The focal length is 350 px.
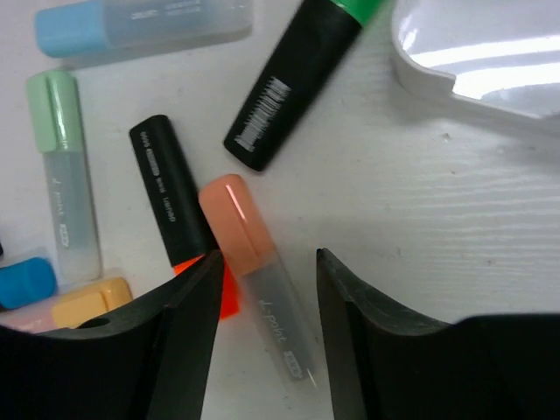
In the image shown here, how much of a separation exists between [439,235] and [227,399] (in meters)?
0.139

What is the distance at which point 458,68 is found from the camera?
13.3 centimetres

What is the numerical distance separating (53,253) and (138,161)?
0.317ft

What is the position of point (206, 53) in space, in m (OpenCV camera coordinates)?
(-0.036, -0.077, 0.167)

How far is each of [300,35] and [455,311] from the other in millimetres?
132

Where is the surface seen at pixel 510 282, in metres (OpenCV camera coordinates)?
(0.093, 0.028, 0.139)

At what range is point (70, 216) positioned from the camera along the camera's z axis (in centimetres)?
19.4

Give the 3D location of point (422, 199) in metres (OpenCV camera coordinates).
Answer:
(0.059, -0.006, 0.146)

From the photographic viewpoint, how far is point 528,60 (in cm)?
12.6

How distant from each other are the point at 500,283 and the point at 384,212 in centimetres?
5.5

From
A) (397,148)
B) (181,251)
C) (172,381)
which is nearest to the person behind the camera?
(172,381)

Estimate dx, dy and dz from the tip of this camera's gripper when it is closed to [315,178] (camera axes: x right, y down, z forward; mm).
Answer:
(21, -35, 10)

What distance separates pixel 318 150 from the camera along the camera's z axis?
0.515 feet

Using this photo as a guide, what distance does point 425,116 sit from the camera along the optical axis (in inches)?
5.58

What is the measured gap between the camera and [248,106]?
15.1 cm

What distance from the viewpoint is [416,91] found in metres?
0.140

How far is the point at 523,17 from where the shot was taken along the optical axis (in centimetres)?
12.5

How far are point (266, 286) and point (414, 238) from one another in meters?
0.070

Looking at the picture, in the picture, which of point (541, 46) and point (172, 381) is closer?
point (172, 381)

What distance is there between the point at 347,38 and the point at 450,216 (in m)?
0.084

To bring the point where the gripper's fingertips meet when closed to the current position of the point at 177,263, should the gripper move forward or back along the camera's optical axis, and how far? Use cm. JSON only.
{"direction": "forward", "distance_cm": 1.9}

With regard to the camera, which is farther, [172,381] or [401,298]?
[401,298]

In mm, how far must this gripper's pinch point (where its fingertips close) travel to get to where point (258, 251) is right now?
10

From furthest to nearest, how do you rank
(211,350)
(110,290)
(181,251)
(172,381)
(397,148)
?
1. (110,290)
2. (181,251)
3. (397,148)
4. (211,350)
5. (172,381)

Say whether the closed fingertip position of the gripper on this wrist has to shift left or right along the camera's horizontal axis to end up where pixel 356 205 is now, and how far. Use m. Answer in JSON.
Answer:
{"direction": "right", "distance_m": 0.039}

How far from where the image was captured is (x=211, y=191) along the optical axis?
0.521 feet

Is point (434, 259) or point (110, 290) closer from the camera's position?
point (434, 259)
